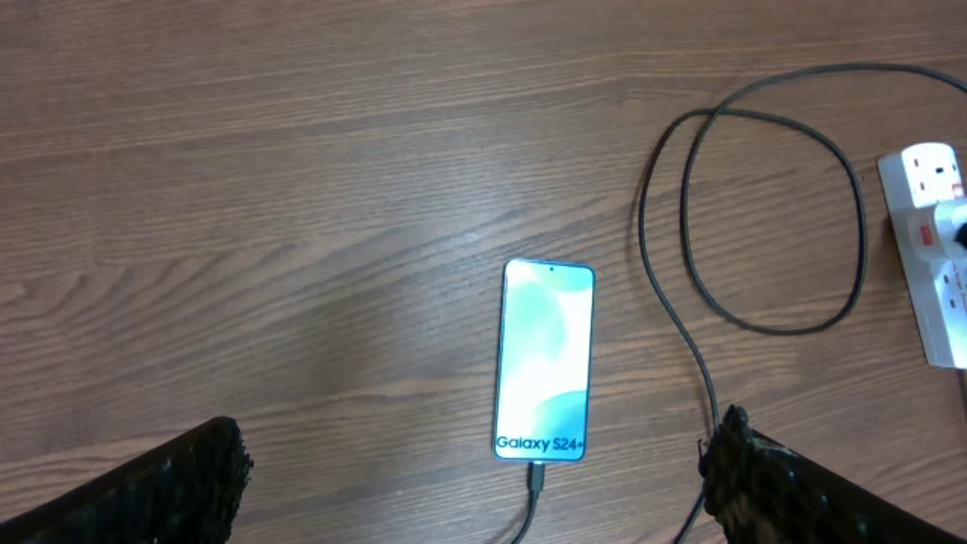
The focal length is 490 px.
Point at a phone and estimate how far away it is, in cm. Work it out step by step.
Pixel: (541, 401)
Edge pixels: (538, 460), (551, 261)
Apparent size = sqrt((551 - 538)^2 + (460 - 261)^2) = 199 px
Actual size: about 15.8 cm
Distance = focal length * actual size / apparent size = 490 * 15.8 / 199 = 38.9 cm
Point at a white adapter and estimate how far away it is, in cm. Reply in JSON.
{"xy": [917, 171], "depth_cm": 44.3}
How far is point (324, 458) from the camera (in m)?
0.370
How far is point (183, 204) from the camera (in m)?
0.368
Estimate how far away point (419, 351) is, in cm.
38.7
